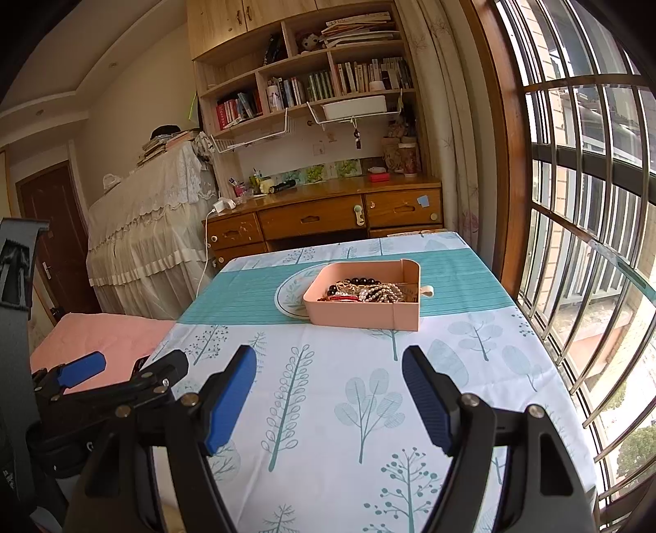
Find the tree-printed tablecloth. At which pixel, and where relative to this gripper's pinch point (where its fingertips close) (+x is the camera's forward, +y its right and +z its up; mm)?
[369, 389], offset (143, 46, -88)

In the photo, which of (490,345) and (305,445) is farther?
(490,345)

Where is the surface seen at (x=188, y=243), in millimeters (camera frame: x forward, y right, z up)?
(1221, -774, 218)

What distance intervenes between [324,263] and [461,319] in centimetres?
34.5

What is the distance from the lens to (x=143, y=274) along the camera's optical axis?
51.08 inches

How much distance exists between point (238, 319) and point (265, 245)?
2.635ft

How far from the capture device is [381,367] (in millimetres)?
298

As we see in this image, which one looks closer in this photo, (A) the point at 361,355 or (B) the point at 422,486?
(B) the point at 422,486

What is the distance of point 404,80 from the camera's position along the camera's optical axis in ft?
3.020

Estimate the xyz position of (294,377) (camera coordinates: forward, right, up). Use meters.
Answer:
(0.309, -0.045, -0.124)

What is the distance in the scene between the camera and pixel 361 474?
18.4 centimetres

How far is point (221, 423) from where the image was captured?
73 mm

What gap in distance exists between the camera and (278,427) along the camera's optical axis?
0.806 feet

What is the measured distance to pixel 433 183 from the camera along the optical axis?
0.914m

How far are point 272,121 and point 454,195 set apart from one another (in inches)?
42.31

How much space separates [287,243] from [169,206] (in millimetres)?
752

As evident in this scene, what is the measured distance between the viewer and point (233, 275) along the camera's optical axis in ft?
2.096

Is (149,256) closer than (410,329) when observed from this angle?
No
